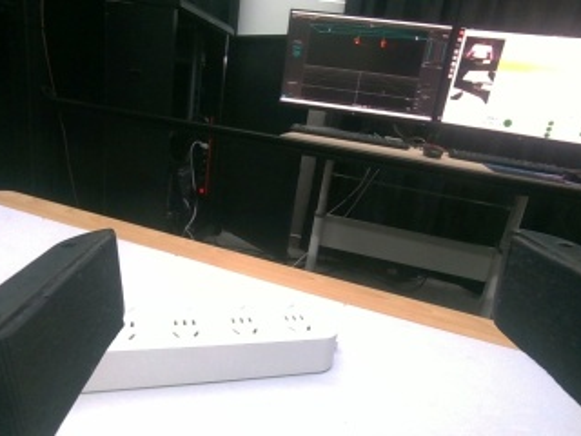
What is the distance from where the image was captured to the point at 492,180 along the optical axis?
1115mm

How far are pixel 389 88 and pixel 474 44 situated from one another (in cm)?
34.0

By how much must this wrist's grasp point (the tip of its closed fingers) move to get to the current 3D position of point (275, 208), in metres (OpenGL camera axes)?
(-0.094, 0.064, -2.169)

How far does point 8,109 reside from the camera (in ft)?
4.347

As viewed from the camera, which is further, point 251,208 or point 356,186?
point 251,208

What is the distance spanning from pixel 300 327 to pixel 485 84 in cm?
158.8

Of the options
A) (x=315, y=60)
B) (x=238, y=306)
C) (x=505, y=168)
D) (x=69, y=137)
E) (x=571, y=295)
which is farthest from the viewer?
(x=315, y=60)

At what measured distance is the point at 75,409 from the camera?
23.0cm

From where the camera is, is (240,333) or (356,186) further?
(356,186)

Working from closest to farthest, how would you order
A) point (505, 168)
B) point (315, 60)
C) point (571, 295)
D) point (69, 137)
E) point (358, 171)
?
point (571, 295), point (505, 168), point (69, 137), point (315, 60), point (358, 171)

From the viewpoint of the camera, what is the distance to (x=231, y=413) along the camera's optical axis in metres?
0.252

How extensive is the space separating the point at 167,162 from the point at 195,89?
62.5 centimetres

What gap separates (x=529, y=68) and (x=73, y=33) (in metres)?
1.660

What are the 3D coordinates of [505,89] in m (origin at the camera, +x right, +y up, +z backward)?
(0.814, 0.487, -1.551)

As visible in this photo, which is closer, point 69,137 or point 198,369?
point 198,369

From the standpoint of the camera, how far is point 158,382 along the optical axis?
0.849 ft

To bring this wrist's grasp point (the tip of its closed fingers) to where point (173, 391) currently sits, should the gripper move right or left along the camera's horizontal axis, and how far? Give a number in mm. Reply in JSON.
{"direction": "left", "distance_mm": 80}

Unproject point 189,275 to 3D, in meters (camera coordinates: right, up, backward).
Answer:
(-0.110, -0.062, -0.422)

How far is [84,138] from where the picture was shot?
1.527 meters

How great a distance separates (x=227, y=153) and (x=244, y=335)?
2184mm

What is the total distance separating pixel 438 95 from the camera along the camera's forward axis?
163.7cm

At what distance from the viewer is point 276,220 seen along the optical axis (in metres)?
2.283

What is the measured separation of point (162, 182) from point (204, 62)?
85.0 centimetres

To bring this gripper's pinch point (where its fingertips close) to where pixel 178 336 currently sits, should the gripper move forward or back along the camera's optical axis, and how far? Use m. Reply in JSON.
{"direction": "forward", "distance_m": 0.152}

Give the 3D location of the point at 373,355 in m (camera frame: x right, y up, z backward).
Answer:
(0.070, -0.117, -0.343)

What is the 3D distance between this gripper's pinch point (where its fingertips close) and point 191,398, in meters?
0.196

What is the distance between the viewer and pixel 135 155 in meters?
1.638
